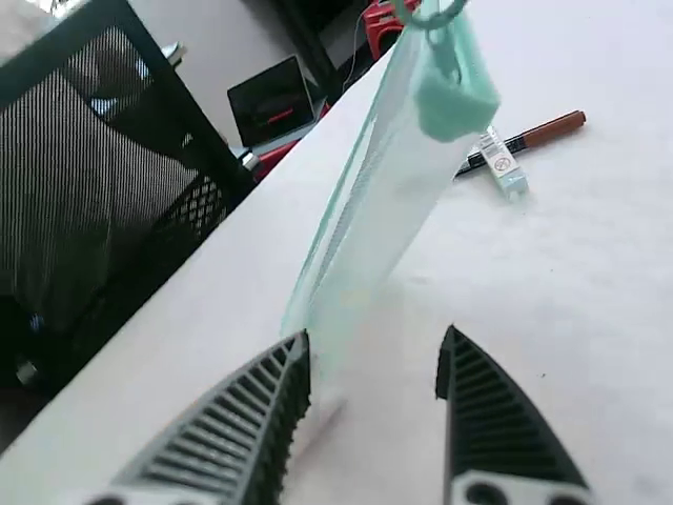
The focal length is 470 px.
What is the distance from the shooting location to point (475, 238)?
321 millimetres

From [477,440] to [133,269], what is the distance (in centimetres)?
78.6

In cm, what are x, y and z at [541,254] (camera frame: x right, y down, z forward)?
(12.1, 0.0, 28.4)

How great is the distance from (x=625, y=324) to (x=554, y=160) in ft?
0.477

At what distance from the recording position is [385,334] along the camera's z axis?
30.5 centimetres

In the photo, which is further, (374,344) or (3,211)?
(3,211)

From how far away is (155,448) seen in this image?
8.7 cm

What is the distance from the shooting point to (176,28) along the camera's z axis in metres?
2.150

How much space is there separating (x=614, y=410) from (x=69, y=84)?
0.694 meters

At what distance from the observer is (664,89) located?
0.326 metres

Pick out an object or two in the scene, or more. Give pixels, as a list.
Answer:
- pouch (391,178)
- black mesh chair (95,158)

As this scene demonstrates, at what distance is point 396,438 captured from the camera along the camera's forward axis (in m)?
0.253

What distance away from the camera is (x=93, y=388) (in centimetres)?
46.7

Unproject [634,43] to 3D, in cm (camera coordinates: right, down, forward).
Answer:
(23.8, -16.8, 37.9)

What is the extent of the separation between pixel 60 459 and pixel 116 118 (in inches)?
18.48

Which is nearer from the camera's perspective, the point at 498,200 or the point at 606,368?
the point at 606,368

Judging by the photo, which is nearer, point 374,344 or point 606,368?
point 606,368

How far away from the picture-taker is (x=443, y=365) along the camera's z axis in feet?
0.390
